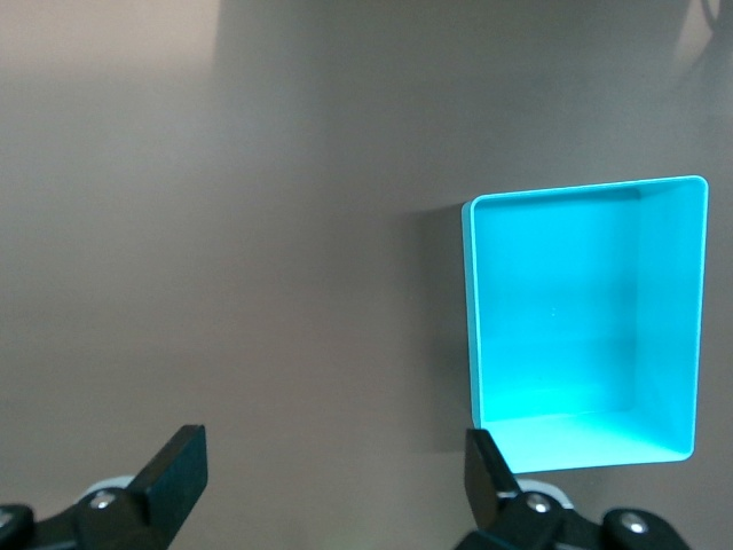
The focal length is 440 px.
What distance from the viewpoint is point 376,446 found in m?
0.611

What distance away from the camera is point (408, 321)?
1.897 ft

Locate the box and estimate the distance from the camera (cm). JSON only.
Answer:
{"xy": [471, 309], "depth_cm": 54.0}

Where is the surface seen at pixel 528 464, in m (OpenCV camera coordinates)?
(0.182, 0.215, 0.505)

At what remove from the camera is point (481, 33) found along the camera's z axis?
513 millimetres

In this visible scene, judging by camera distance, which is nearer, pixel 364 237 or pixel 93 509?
pixel 93 509

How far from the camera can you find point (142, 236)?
56.6 cm

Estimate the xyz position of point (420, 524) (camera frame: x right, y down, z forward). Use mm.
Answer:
(74, 355, 632)

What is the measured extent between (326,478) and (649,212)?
0.548m

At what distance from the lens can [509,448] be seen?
21.26 inches

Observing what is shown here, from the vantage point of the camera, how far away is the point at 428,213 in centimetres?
55.2

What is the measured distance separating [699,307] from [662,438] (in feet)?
0.545

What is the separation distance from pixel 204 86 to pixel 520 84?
378 millimetres

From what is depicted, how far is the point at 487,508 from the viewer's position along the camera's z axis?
12.1 centimetres

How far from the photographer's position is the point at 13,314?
0.589 metres

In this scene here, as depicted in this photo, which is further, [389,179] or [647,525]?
[389,179]

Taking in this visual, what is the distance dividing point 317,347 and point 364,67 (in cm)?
35.4

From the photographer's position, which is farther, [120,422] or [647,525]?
[120,422]
